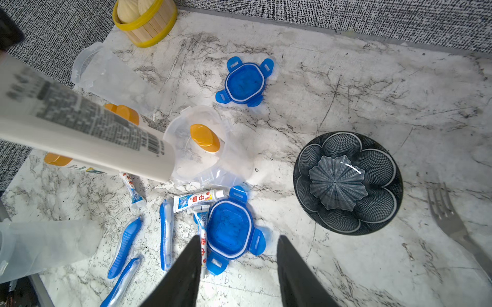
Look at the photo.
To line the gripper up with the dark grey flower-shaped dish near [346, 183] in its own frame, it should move 15.0 centimetres to the right and 6.2 centimetres down.
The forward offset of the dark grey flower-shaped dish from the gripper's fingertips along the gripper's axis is 13.6 centimetres.
